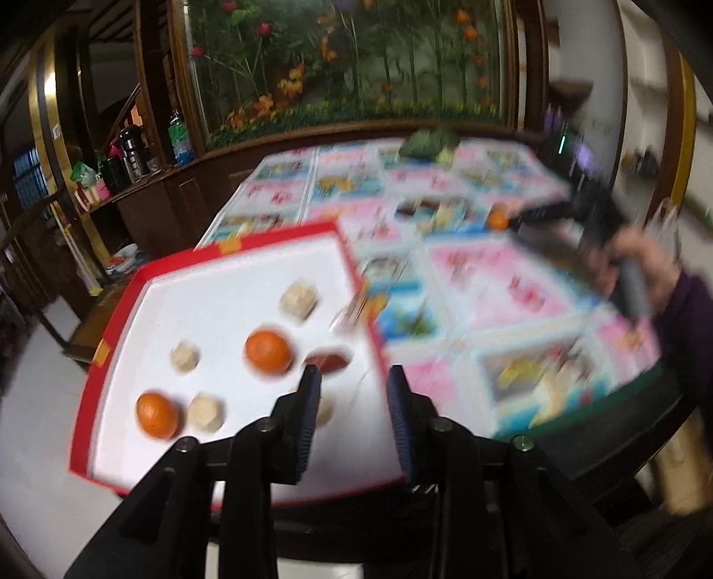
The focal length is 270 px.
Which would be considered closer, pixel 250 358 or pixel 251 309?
pixel 250 358

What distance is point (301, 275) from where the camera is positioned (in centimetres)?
26.6

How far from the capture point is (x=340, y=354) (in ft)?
0.613

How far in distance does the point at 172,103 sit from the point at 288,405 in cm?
184.4

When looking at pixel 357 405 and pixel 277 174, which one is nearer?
pixel 357 405

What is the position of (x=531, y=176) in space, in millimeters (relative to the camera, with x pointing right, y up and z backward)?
(430, 302, -514)

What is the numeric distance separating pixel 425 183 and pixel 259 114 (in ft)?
3.862

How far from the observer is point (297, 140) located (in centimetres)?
118.8

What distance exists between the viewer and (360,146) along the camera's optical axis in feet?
2.105

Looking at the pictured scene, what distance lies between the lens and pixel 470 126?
1162mm

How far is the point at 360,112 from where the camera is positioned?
47.30 inches

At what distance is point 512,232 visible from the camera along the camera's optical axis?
0.327 metres

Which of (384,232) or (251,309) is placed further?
(384,232)

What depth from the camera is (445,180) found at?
470mm

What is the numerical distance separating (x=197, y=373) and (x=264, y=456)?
0.160 m

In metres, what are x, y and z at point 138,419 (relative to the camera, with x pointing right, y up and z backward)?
(-0.147, -0.081, -0.131)

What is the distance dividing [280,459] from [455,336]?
0.587ft
